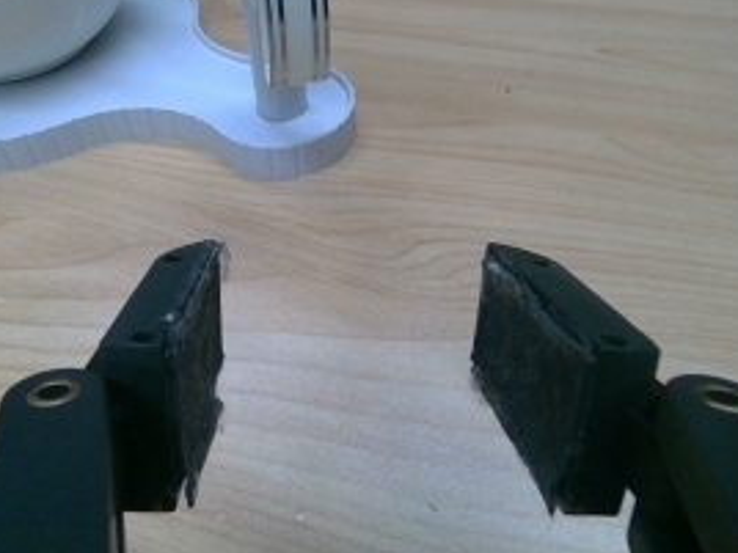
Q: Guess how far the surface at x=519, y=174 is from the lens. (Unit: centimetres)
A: 22.8
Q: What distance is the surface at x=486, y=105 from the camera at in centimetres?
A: 25.4
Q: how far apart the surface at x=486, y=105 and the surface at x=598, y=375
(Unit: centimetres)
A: 19.8
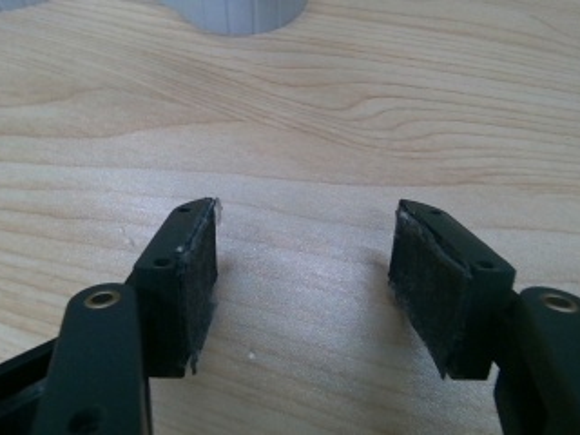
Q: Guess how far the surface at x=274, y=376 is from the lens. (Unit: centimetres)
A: 9.6
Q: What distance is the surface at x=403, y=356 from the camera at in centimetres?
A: 10.0
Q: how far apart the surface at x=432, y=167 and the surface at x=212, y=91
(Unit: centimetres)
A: 8.1
